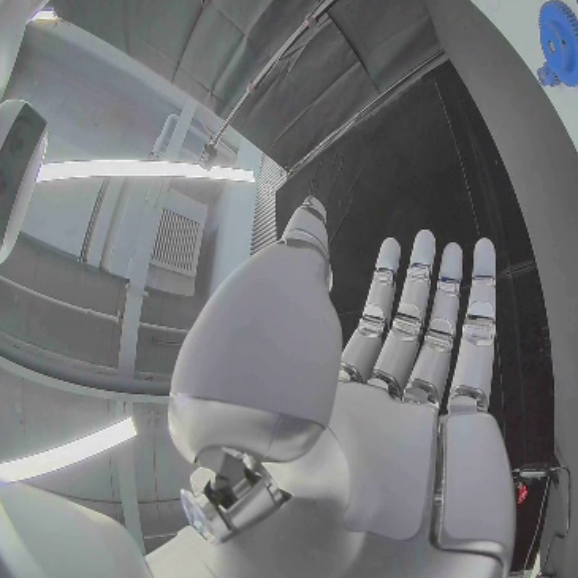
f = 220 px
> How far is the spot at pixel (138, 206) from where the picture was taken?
169.2 centimetres
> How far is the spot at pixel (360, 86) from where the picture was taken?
86.8 centimetres
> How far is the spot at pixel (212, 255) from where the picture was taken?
221.2 centimetres
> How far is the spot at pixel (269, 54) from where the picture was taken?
80.9 centimetres
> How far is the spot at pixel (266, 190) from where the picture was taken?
161.1 centimetres
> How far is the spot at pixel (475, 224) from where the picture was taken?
54.2 centimetres
